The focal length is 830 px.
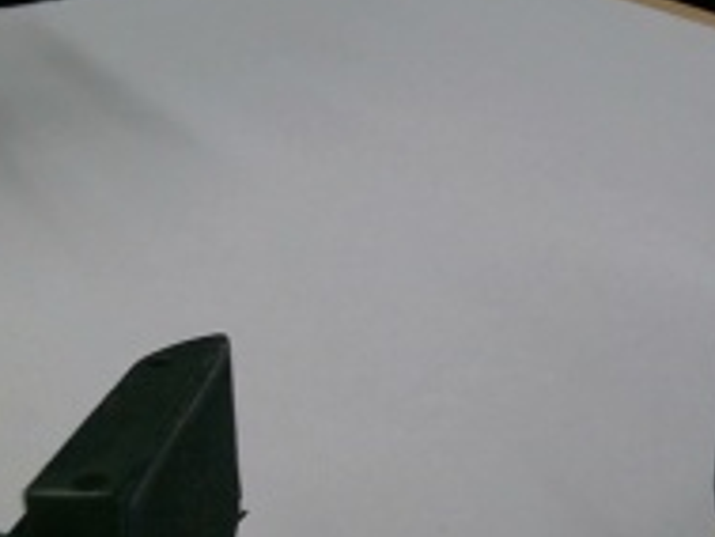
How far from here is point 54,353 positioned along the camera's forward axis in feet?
0.85

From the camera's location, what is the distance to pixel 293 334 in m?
0.26

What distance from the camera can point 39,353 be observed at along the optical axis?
26.0 centimetres

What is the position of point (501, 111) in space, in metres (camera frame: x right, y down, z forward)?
(0.069, -0.074, 0.392)

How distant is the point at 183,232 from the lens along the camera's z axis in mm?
314

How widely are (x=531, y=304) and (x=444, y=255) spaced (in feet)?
0.13

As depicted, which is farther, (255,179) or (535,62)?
(535,62)

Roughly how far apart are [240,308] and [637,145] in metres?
0.20

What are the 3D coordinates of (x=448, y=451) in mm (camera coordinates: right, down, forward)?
(25, 49, 217)

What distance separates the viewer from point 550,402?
0.23 metres

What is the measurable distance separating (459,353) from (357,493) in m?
0.06

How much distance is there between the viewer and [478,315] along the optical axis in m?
0.27

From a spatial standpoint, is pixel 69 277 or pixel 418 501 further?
pixel 69 277

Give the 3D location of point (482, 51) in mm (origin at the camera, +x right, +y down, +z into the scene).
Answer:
(70, -119, 459)

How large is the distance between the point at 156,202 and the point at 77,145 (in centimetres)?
7.0

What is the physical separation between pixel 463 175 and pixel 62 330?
167 millimetres

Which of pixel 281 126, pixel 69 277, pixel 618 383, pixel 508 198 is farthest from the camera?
pixel 281 126

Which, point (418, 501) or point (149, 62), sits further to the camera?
point (149, 62)

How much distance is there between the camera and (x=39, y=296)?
285 mm

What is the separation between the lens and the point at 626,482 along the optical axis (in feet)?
0.67

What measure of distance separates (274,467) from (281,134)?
20.1cm

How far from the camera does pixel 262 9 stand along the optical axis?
0.52 metres

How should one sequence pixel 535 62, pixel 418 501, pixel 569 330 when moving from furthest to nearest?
pixel 535 62 → pixel 569 330 → pixel 418 501
